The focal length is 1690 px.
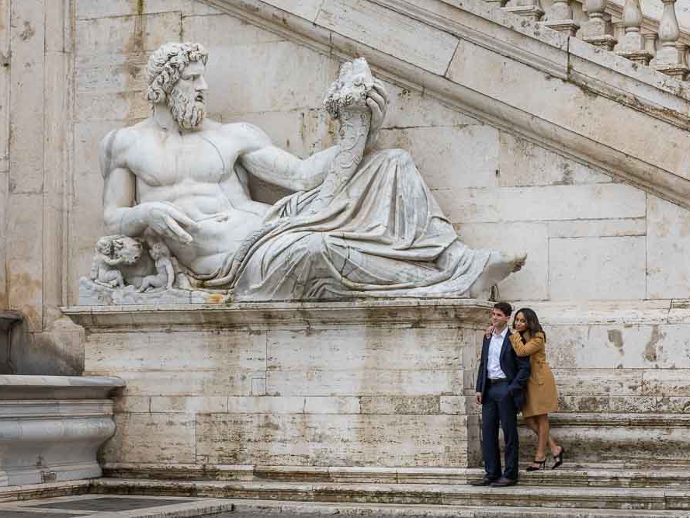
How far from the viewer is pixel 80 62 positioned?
1368cm

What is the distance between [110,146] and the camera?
12.8 metres

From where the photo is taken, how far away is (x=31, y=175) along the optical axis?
13677 millimetres

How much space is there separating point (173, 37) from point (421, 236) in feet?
9.40

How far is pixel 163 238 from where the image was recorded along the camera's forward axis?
12.4 metres

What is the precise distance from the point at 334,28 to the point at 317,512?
13.1 feet

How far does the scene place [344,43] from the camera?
12922 millimetres

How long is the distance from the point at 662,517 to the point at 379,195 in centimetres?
336

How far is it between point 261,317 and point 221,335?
0.36 metres

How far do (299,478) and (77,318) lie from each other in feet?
7.11

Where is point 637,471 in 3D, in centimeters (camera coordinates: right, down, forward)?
(190, 138, 1101)

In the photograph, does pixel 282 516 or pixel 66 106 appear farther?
pixel 66 106

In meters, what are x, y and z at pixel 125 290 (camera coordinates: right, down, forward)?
(-1.62, 0.23, 12.47)

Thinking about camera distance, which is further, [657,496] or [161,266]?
[161,266]

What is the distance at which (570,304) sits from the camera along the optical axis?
40.2 ft

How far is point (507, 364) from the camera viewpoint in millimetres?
11087

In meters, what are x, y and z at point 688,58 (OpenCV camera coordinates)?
(2.88, -1.68, 14.22)

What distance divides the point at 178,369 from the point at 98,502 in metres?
1.36

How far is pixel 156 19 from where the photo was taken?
1351 centimetres

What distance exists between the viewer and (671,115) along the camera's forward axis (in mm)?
11901
